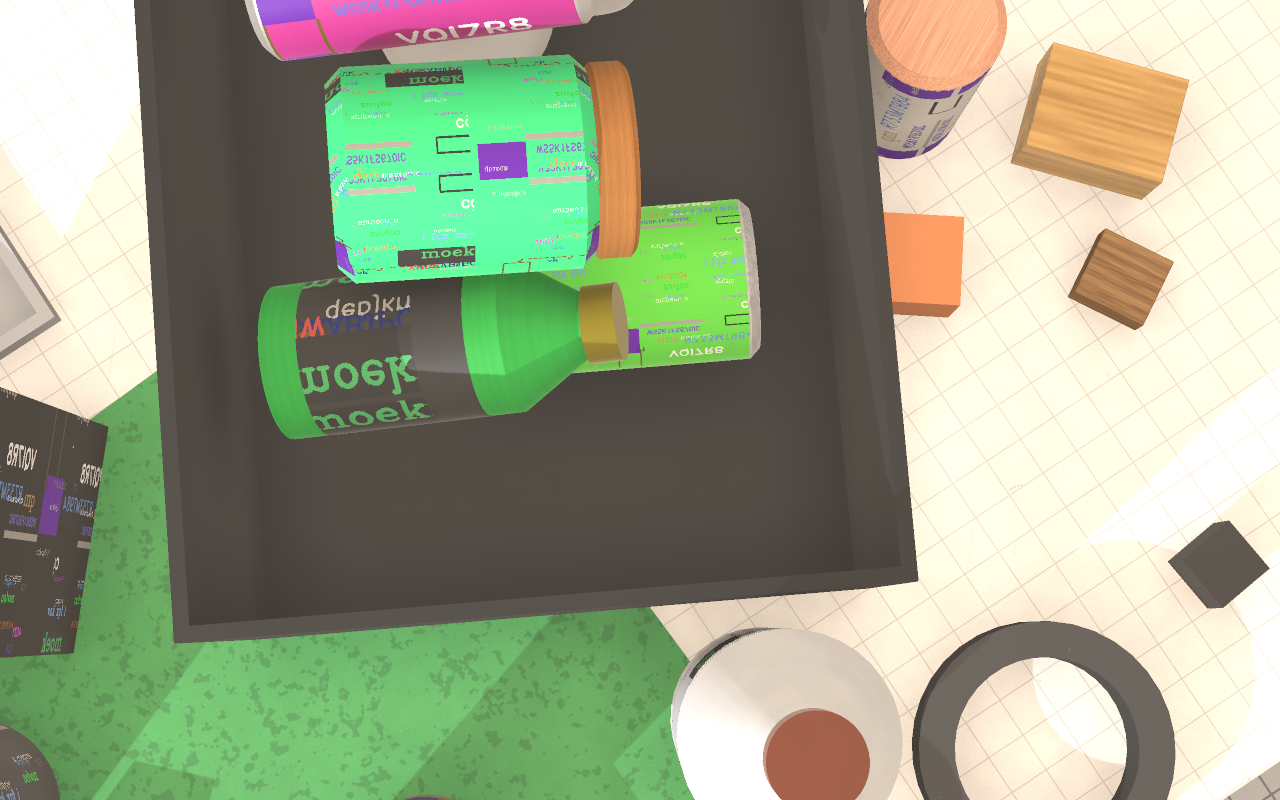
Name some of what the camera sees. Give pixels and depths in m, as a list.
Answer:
- cube [924,263]: 0.929 m

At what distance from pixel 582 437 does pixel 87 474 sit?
8.14 inches

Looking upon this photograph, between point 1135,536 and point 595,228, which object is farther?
point 1135,536

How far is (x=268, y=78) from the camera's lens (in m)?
0.969

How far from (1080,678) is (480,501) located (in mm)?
265

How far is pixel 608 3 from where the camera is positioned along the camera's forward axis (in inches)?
36.57

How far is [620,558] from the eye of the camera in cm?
94.9

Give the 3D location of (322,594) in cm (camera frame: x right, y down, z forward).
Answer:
(-13.4, 8.2, 94.8)

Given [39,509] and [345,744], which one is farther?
[345,744]

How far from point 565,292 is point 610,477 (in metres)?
0.127

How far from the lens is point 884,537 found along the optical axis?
2.709ft

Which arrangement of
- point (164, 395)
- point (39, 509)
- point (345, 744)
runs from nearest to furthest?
point (164, 395) → point (39, 509) → point (345, 744)

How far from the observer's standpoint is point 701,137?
3.173 ft

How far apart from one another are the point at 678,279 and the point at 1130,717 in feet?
0.859

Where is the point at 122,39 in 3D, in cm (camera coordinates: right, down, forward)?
(-22.5, -15.7, 97.5)

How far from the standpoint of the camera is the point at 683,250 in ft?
2.941

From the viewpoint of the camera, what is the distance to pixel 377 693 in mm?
946

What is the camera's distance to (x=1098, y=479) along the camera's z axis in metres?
0.957
